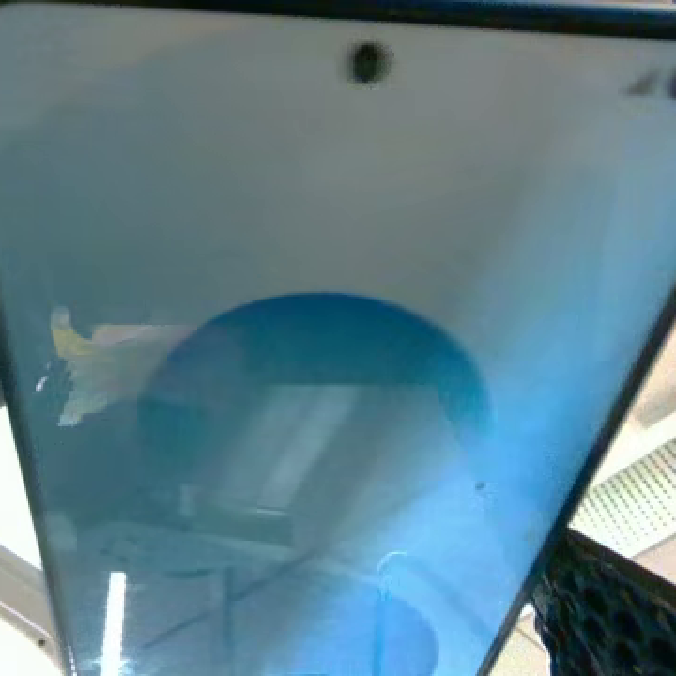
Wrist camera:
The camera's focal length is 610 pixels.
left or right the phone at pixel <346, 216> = right
